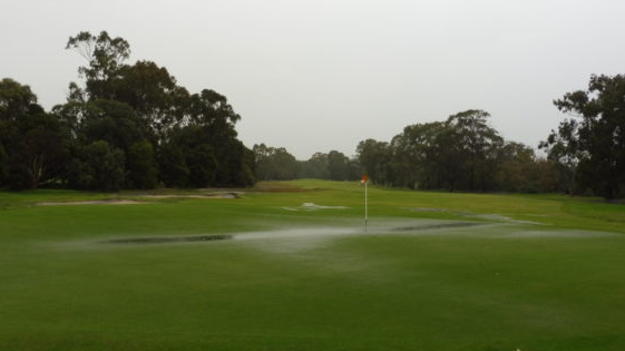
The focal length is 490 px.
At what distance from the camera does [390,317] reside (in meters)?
8.41

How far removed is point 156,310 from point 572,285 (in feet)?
29.7

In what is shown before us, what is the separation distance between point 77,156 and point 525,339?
65935 millimetres

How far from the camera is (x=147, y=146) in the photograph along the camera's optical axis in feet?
239

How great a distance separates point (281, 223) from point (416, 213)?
13.3 meters

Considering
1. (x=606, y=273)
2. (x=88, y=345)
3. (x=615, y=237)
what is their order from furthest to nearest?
(x=615, y=237)
(x=606, y=273)
(x=88, y=345)

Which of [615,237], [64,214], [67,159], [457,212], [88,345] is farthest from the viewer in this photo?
[67,159]

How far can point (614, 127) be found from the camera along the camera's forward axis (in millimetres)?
61557

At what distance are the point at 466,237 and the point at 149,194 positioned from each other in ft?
141

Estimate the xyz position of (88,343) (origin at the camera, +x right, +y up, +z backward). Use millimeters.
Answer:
(-3074, -2310, -6587)

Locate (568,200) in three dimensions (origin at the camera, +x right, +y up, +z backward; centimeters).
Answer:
(3547, -343, -6895)

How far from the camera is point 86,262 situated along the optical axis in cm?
1414

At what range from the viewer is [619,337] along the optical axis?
757 cm

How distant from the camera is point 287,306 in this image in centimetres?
898

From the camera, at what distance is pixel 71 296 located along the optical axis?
9591 millimetres

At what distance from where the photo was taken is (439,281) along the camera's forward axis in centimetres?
1168

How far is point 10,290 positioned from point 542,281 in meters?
12.0

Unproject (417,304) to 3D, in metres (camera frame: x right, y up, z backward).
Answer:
(1.99, -2.46, -9.32)

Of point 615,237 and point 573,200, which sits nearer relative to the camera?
point 615,237

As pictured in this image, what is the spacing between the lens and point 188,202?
4175cm

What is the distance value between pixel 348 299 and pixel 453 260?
6.32 m

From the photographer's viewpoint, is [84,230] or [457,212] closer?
[84,230]
